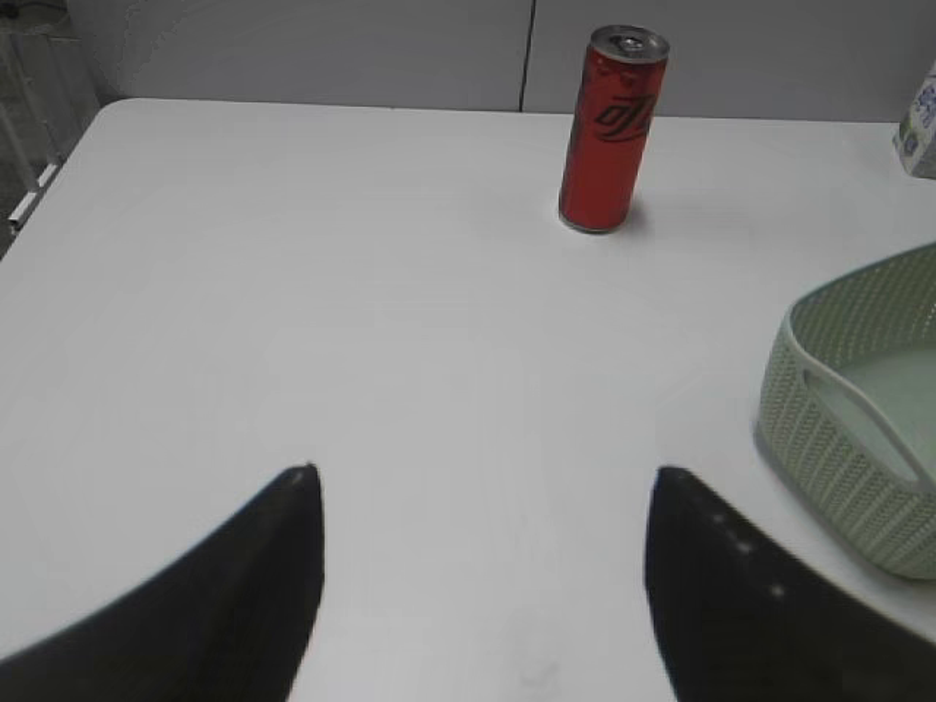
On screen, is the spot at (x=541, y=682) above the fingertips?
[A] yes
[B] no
B
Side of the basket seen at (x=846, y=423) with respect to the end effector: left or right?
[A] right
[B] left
A
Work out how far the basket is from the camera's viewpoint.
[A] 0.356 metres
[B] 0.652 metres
A
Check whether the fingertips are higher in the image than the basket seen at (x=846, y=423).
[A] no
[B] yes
A
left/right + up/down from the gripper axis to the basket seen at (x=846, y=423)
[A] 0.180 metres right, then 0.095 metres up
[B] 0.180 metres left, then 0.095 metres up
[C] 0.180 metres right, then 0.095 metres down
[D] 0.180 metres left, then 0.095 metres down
C
